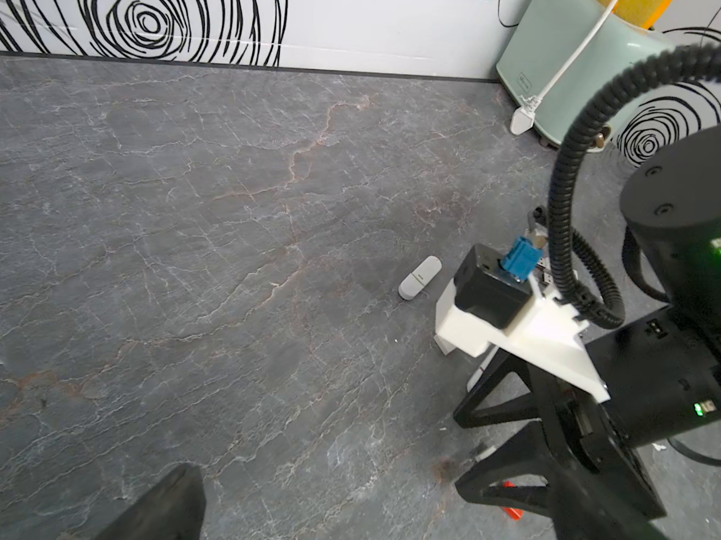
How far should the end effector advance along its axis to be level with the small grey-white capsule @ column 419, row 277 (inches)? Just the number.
9.4
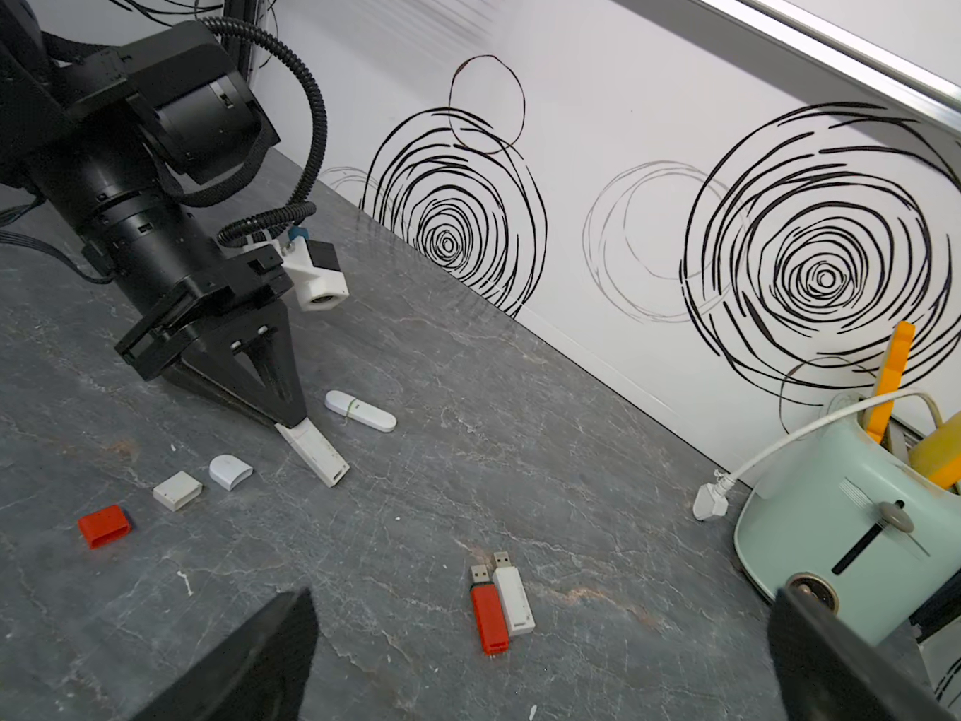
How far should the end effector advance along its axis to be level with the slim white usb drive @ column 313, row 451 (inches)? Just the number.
8.1
